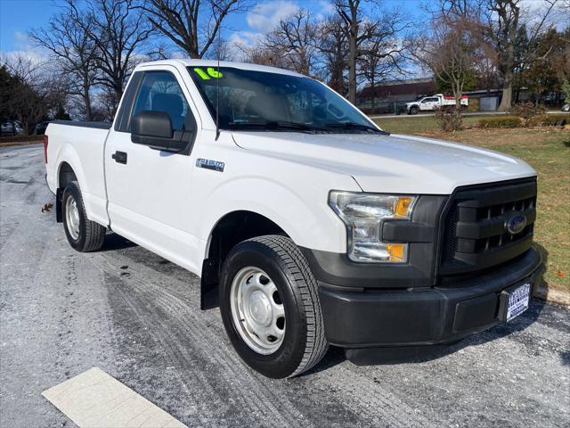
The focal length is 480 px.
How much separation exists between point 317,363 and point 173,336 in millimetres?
1149

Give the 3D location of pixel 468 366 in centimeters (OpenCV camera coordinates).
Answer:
(120, 100, 313)

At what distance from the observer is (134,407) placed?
8.70ft

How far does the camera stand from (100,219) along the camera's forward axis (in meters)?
4.78

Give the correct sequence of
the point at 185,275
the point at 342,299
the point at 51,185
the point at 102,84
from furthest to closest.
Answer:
the point at 102,84 → the point at 51,185 → the point at 185,275 → the point at 342,299

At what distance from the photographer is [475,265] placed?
99.2 inches

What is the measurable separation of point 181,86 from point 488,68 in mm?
37816

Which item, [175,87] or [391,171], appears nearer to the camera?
[391,171]

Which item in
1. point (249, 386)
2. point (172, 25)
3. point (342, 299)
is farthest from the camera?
point (172, 25)

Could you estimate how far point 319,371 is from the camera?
3.02 m

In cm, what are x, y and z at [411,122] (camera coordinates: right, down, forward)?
(755, -547, 2855)

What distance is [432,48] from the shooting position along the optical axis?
2870 centimetres

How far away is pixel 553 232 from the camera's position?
19.0 feet

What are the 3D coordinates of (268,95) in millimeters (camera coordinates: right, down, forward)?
(-132, -943, 3807)

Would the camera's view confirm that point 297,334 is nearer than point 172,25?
Yes

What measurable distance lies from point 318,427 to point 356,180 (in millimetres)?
1297

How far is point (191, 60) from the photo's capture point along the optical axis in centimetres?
402

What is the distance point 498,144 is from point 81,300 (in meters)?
12.9

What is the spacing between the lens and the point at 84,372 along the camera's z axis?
2980 millimetres

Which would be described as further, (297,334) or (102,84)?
(102,84)

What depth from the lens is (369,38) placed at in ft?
152

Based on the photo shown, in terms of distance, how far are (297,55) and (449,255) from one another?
41.5 metres

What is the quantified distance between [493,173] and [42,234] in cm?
580
